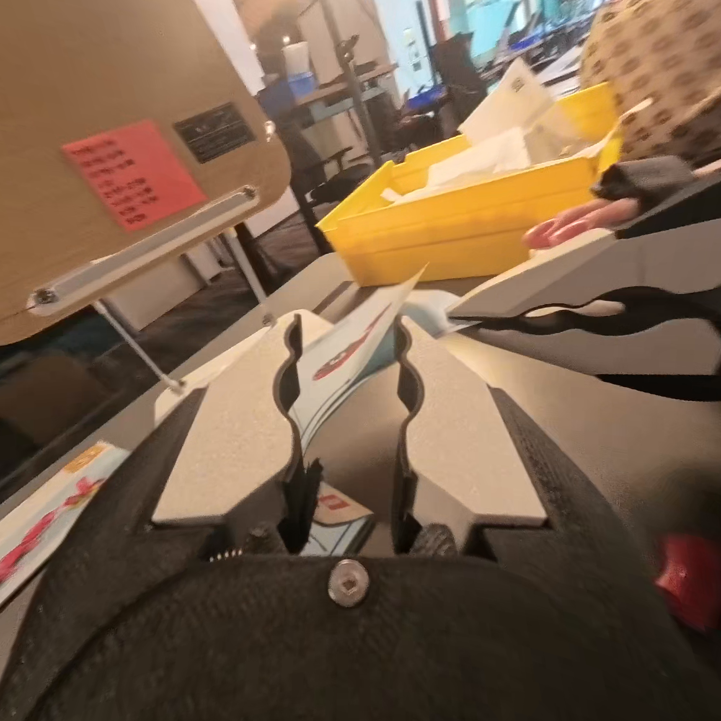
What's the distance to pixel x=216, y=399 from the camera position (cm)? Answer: Estimated at 8.9 cm.
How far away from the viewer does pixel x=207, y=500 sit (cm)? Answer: 6.5 cm.
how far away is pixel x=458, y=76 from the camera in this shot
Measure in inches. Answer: Maybe 70.5 in.
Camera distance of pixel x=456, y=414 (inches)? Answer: It's about 3.4 in away.
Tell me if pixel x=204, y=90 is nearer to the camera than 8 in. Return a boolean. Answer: False
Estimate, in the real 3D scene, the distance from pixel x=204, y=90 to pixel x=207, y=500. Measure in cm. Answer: I get 40.7 cm.
